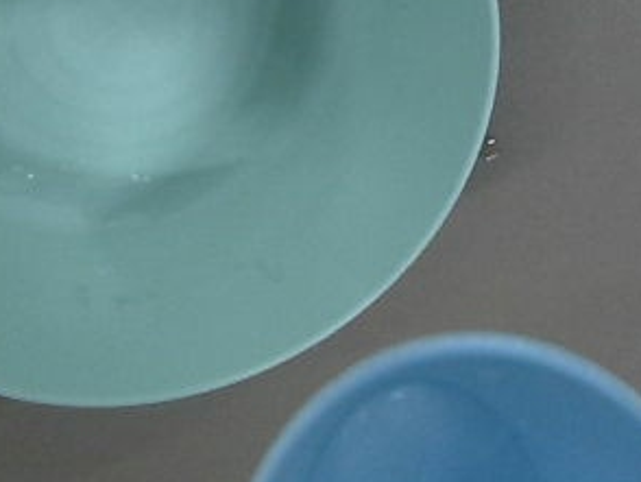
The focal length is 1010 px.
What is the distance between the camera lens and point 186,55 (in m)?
0.201

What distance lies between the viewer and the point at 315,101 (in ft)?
0.693

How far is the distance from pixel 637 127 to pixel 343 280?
0.108m

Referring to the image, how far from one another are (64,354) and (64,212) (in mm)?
32

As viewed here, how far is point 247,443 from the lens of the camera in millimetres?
271

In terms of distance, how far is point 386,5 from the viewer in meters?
0.192

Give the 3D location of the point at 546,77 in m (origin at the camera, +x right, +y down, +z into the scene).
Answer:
(0.055, -0.040, 0.242)

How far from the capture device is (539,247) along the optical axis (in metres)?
0.271

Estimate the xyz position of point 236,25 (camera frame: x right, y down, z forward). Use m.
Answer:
(-0.017, -0.044, 0.201)

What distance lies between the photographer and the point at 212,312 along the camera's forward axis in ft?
0.657

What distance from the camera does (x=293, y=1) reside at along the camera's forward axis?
201mm

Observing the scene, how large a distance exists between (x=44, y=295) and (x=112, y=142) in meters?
0.033

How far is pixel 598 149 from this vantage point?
0.260m

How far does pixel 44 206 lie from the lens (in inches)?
8.03

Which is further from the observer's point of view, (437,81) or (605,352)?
(605,352)

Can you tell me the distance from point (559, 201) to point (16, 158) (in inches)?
5.48

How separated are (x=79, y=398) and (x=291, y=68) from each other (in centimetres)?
7.7

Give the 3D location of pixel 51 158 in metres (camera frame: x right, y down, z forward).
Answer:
(-0.053, -0.017, 0.202)

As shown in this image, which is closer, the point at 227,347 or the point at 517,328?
the point at 227,347

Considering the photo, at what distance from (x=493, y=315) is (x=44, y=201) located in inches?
5.11
